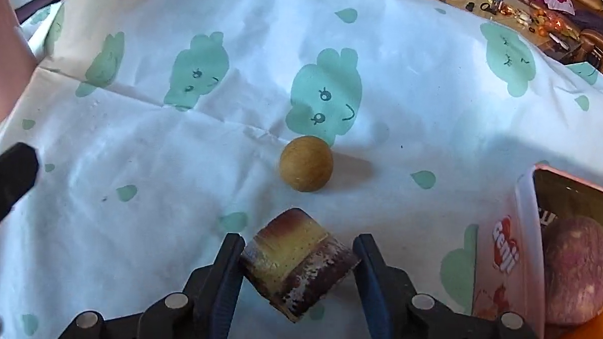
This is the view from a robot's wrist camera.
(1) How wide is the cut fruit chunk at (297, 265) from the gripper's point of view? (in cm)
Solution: Close to 3.0 cm.
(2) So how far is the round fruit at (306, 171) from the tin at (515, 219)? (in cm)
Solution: About 9.6 cm.
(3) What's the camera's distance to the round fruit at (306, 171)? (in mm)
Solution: It's about 141 mm away.
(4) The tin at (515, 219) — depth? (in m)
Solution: I'd estimate 0.102 m.
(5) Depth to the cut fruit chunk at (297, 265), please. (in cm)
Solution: It's roughly 9.1 cm from the lens.
